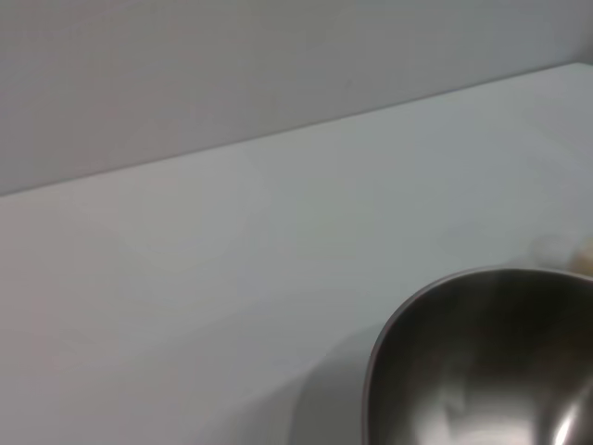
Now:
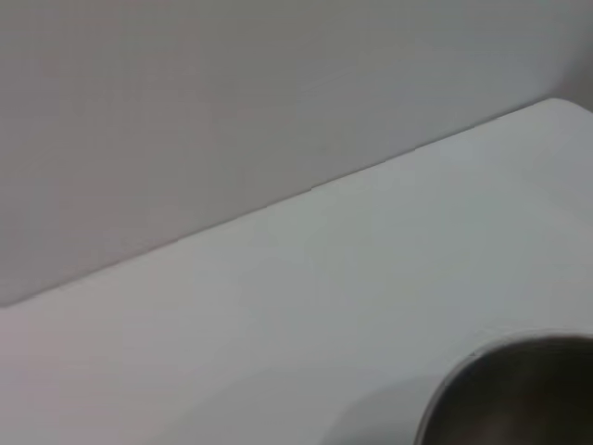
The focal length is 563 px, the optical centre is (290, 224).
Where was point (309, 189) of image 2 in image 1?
[337, 120]
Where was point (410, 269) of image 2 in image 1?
[414, 182]
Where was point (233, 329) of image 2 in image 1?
[262, 209]
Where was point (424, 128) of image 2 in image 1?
[444, 76]
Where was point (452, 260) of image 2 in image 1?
[452, 179]
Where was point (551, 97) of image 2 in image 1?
[575, 62]
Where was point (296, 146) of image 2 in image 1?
[325, 78]
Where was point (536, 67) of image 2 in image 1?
[555, 29]
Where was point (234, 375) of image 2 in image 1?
[260, 237]
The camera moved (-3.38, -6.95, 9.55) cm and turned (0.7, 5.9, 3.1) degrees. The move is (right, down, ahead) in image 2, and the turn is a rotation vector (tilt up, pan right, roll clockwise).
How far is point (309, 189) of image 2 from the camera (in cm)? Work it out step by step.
Match in image 1: (337, 120)
Lens distortion: small
With the camera's turn undone = (337, 120) rotated by (-0.7, -5.9, -3.1) degrees = (273, 127)
Shift in y = 127 - 189 = -62 px
Pixels from centre = 127 - 224 = -97 px
Depth = (focal length * move down - pixels from centre * move ahead) / shift = (563 * (-6.95) - (-97) * 9.55) / (-62) = (-3912.85 - (-926.35)) / (-62) = -2986.5 / (-62) = 48.2 cm
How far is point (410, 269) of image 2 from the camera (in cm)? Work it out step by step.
Match in image 1: (414, 182)
Lens distortion: small
With the camera's turn undone = (414, 182) rotated by (-0.7, -5.9, -3.1) degrees = (352, 185)
Shift in y = 185 - 269 = -84 px
Pixels from centre = 185 - 224 = -39 px
Depth = (focal length * move down - pixels from centre * move ahead) / shift = (563 * (-6.95) - (-39) * 9.55) / (-84) = (-3912.85 - (-372.45)) / (-84) = -3540.4 / (-84) = 42.1 cm
